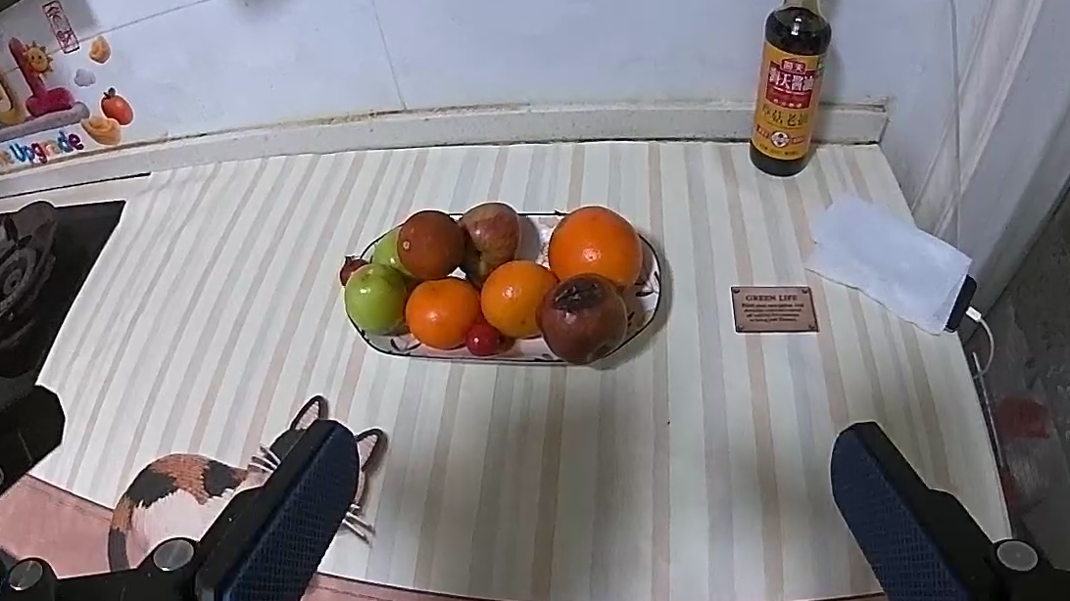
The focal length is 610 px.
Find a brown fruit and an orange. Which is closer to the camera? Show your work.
Brown fruit: at (583, 318), depth ≈ 41.9 cm
Orange: at (511, 292), depth ≈ 46.1 cm
Compare the depths: 41.9 < 46.1
Answer: brown fruit
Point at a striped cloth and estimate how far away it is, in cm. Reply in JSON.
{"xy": [670, 478], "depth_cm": 42.3}
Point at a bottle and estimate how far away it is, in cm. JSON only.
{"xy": [795, 31], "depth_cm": 50.2}
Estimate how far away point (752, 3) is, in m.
0.547
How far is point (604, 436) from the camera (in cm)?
44.8
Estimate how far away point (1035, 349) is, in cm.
52.3
